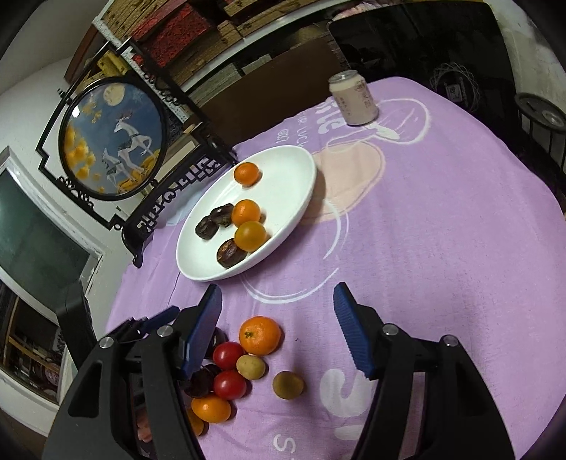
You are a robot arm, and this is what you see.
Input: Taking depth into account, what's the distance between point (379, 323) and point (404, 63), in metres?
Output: 1.183m
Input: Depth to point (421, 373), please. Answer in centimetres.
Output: 10.6cm
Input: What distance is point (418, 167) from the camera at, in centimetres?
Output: 21.1cm
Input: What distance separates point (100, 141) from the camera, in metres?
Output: 0.345m
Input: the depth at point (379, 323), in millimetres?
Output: 82mm
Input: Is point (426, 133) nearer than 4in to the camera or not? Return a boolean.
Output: false
